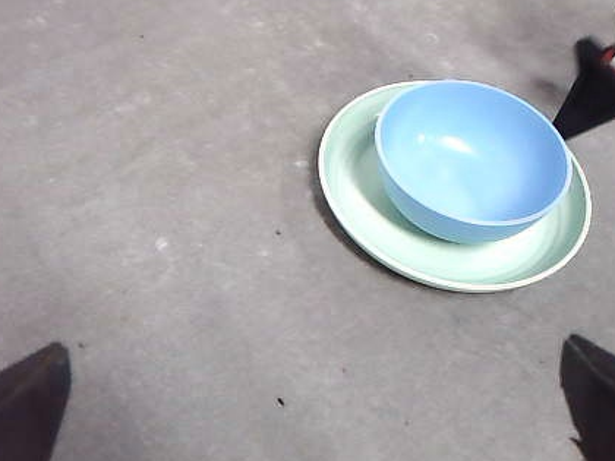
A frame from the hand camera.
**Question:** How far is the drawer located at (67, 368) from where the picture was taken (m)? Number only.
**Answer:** Not found.

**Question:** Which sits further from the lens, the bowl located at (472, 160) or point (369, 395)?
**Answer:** bowl located at (472, 160)

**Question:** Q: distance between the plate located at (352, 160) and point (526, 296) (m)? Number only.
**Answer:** 0.159

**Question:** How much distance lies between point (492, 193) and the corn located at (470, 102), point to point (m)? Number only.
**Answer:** Can't see any corn.

